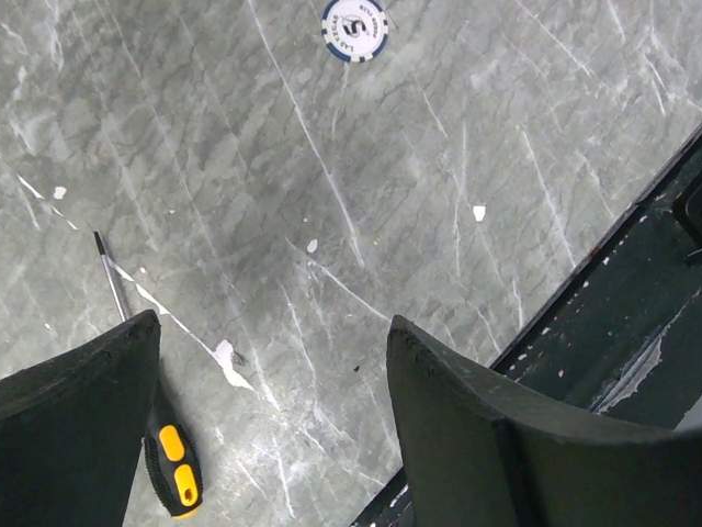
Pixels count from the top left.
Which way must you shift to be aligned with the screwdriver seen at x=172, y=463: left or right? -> left
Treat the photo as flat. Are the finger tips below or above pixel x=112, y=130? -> below
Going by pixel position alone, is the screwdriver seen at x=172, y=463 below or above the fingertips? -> below
